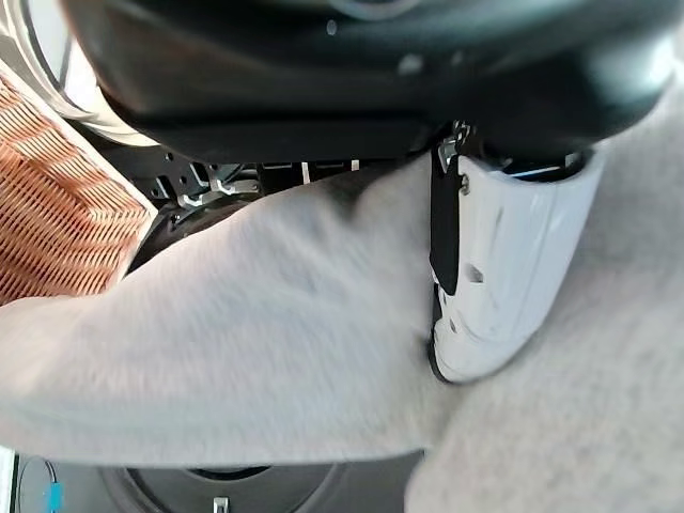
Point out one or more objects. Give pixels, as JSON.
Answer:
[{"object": "cloth", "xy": [268, 354]}]

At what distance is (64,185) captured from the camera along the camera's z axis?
0.402 meters

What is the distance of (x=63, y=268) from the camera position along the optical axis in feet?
1.317

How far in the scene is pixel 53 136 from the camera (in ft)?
1.214

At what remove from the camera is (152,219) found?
436 millimetres

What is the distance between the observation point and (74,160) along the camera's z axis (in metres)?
0.389
